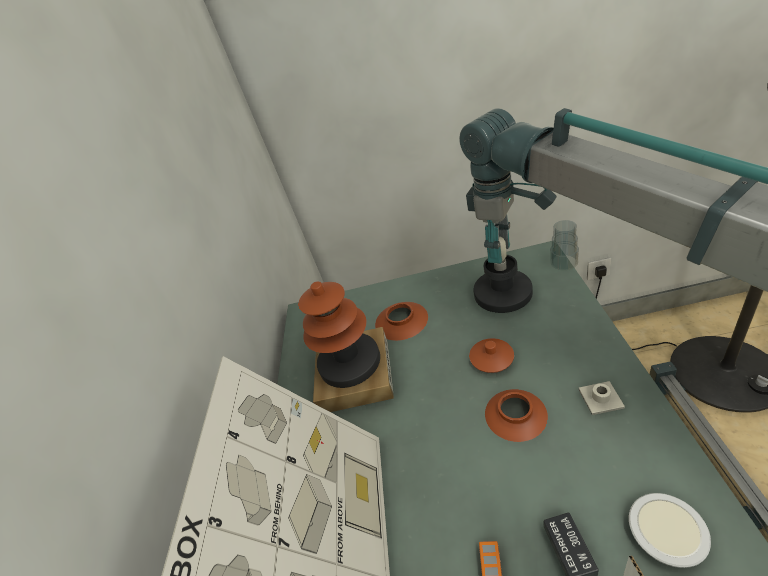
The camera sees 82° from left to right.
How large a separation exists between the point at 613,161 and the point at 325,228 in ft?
3.35

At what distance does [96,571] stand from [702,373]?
1780 mm

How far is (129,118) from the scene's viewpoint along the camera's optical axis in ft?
2.07

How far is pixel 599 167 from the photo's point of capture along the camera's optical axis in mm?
569

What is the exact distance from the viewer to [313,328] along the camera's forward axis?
29.12 inches

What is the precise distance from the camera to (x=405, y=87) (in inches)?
47.77

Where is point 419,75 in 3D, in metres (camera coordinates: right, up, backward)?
(0.096, 0.574, -1.197)

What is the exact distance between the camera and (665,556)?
0.52 m

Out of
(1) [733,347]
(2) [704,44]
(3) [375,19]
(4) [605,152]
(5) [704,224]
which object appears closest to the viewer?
(5) [704,224]

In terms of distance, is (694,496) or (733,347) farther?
(733,347)

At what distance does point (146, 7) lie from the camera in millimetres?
760

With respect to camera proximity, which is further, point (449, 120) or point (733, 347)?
point (733, 347)

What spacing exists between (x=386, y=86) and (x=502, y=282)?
2.186 feet

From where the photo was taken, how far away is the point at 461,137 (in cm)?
72.3

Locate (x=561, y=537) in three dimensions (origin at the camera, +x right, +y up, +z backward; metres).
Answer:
(0.222, -0.312, -0.555)

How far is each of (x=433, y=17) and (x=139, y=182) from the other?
86.5 cm

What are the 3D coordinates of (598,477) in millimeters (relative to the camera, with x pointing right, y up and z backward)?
(299, -264, -617)

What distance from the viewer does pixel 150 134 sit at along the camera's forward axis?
26.58 inches

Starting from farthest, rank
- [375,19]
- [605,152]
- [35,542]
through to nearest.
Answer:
[375,19]
[605,152]
[35,542]

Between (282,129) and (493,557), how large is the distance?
113.7 centimetres

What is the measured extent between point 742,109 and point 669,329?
814 mm

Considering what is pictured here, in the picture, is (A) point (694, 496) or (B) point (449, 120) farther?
(B) point (449, 120)

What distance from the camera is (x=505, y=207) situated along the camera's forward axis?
776 millimetres
